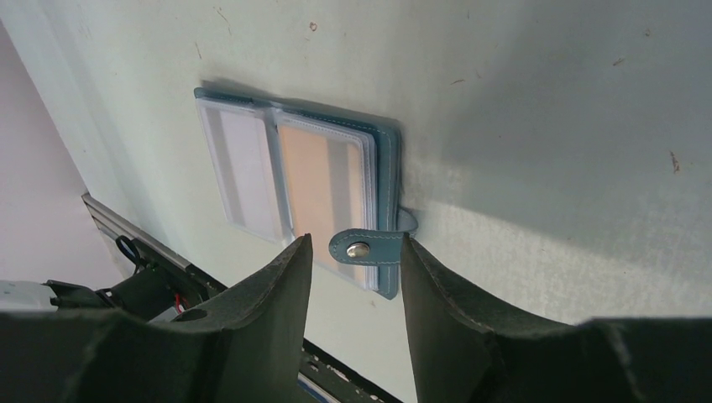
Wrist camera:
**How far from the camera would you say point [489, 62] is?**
123 millimetres

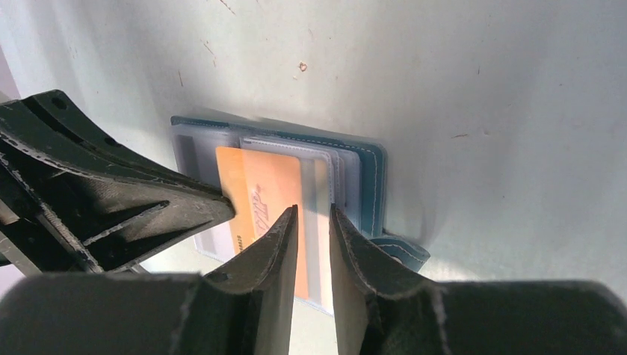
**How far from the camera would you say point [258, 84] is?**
166 millimetres

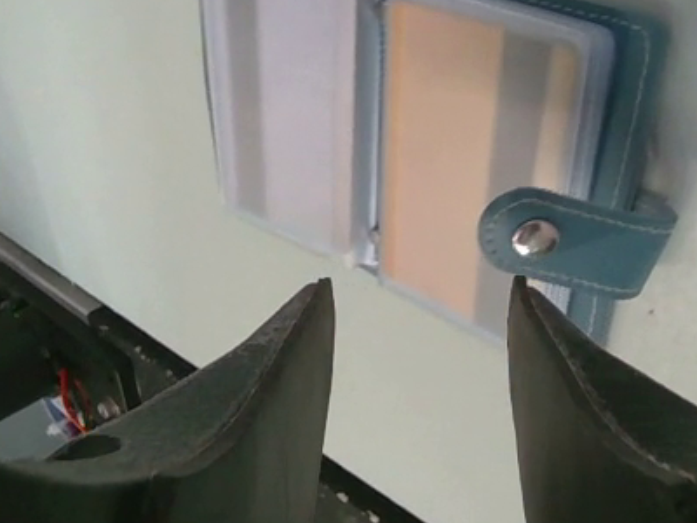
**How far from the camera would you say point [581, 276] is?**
162 millimetres

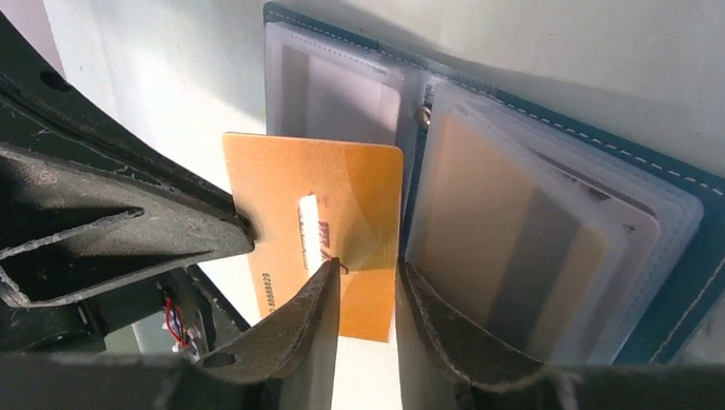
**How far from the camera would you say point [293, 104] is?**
153 millimetres

